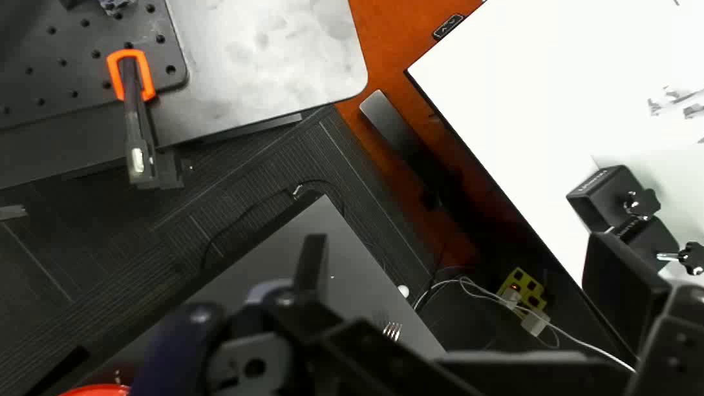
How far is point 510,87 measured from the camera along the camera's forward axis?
767 mm

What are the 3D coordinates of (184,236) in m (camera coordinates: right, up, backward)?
(-0.450, -0.103, -1.291)

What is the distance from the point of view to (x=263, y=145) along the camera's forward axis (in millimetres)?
1323

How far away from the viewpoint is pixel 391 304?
2.144ft

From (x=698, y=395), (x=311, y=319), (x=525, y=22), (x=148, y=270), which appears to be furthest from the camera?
(x=148, y=270)

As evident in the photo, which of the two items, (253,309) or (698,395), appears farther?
(253,309)

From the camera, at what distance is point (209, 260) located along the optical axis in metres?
1.311

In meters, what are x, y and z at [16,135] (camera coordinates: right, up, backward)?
(-0.343, 0.064, -0.495)

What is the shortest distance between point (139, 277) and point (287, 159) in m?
0.502

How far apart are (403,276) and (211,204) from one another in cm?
60.3

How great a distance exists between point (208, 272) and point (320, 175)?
772mm

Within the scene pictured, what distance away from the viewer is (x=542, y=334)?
4.788 feet

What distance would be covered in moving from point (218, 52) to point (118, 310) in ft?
3.251

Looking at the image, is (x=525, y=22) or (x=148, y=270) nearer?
(x=525, y=22)

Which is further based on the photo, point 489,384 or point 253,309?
point 253,309

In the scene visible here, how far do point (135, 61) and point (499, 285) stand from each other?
1.312 metres

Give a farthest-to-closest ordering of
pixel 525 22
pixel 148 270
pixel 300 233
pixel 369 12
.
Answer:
pixel 369 12 > pixel 148 270 > pixel 525 22 > pixel 300 233

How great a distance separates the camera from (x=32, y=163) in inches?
19.67

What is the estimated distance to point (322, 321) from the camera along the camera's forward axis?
0.107 meters

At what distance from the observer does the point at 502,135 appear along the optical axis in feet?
2.529

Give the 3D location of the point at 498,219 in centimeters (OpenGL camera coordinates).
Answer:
(46.2, -6.9, -148.0)

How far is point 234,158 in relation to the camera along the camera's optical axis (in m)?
1.303

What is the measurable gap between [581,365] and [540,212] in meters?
0.753
